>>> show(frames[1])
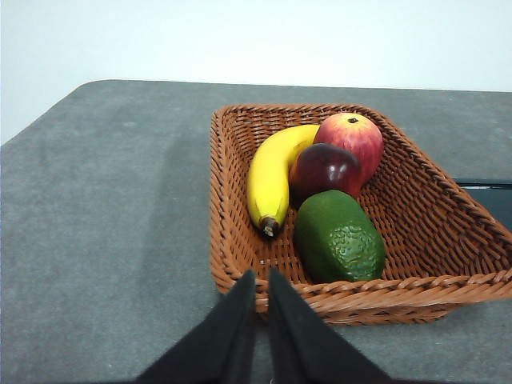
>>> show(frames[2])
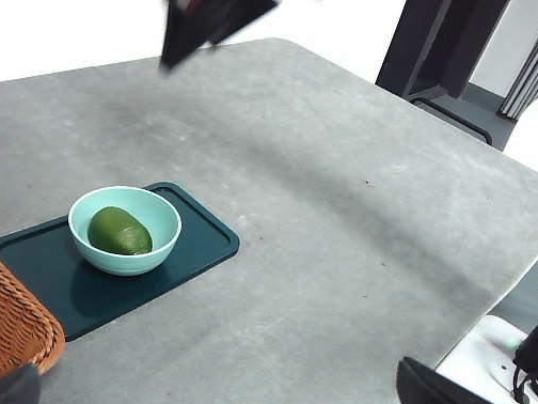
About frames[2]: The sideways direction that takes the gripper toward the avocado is left.
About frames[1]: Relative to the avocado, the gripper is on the left.
